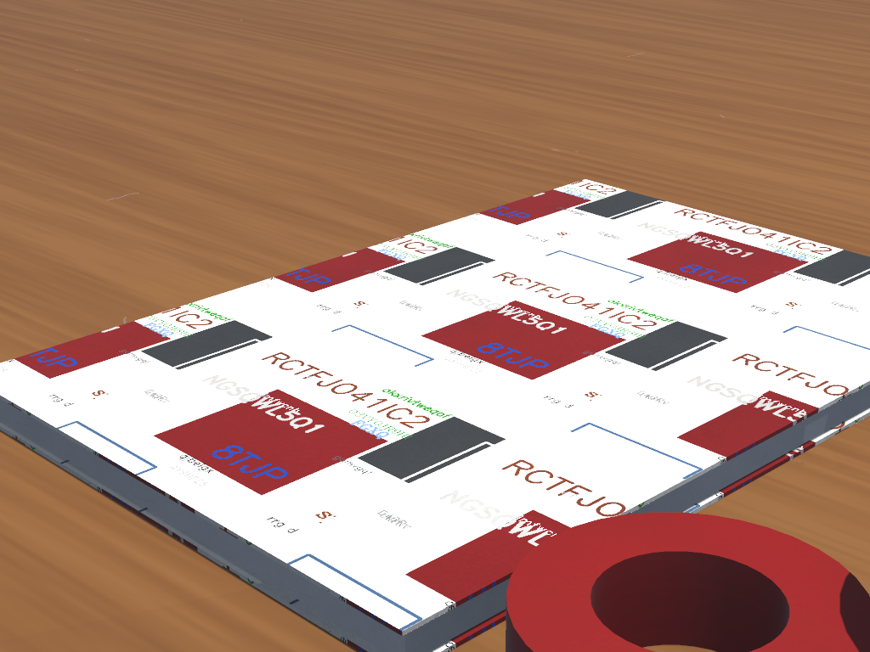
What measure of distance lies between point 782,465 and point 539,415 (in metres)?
0.054

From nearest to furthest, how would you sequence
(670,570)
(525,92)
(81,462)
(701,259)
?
(670,570) < (81,462) < (701,259) < (525,92)

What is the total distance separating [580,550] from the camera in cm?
26.9

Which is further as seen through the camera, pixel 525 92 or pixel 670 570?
pixel 525 92

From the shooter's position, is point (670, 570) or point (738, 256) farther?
point (738, 256)

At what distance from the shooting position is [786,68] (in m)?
0.688

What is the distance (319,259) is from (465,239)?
45 mm

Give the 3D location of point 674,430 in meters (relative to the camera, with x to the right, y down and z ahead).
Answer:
(0.051, 0.022, 0.333)

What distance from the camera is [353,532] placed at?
0.294 m

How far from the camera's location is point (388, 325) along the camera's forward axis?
1.276 ft

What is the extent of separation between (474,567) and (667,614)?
1.39 inches

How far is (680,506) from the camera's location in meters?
0.318

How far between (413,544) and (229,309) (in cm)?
12.8

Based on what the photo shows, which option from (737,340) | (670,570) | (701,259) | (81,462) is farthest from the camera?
(701,259)

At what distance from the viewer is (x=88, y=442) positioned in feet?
1.081

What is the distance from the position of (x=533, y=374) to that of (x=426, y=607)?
3.98 inches

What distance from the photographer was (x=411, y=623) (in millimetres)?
265

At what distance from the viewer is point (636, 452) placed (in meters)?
0.324

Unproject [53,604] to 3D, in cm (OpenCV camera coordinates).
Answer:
(-7.0, 5.1, 28.9)

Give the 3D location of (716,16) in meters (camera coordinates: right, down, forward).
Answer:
(0.144, -0.158, 0.796)

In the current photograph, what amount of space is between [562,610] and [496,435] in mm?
84

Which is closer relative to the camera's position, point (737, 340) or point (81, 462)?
point (81, 462)

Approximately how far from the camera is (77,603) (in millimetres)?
289
